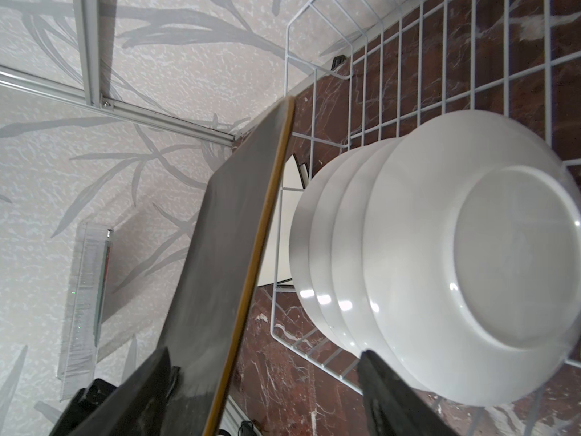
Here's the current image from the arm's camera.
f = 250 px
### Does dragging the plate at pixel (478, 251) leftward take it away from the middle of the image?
no

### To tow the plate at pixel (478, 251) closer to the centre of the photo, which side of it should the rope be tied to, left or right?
left

